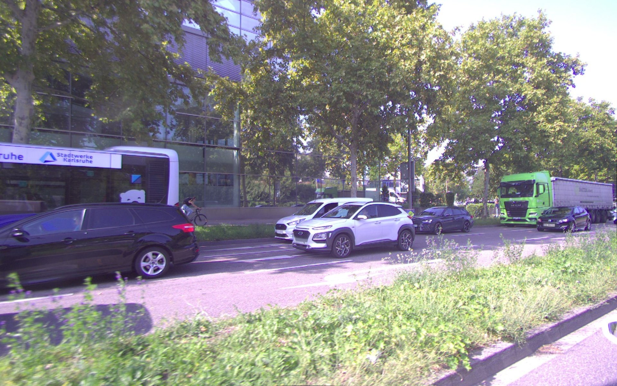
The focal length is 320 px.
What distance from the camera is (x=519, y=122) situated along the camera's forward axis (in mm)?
21620

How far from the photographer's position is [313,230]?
8558 mm

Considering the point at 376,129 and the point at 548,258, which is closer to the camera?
the point at 548,258

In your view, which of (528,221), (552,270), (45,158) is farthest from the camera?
(528,221)

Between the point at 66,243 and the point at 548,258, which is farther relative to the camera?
the point at 548,258

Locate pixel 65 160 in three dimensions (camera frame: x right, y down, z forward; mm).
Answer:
(-6025, -826, 7754)

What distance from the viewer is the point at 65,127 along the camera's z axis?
18697 millimetres

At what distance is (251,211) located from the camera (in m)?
25.1

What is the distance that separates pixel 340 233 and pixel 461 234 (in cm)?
925

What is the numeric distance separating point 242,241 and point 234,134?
58.0ft

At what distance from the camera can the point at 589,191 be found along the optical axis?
27.5 meters

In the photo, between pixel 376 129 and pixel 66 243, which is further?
pixel 376 129

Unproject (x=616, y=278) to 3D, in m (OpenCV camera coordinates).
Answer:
(5.01, 1.30, 5.19)

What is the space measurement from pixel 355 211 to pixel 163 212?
5.23 m

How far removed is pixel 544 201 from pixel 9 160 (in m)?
27.9

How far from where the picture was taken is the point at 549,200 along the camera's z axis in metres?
22.9

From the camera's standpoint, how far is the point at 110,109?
45.9 ft

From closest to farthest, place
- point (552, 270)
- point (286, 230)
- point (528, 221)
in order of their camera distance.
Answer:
point (552, 270)
point (286, 230)
point (528, 221)

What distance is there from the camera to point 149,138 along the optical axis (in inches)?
562

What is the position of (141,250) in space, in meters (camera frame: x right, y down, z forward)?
(-3.28, 1.03, 6.14)

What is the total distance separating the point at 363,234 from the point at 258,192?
2222 inches

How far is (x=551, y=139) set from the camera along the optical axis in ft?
70.0

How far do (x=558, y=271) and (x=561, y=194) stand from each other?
23.6m
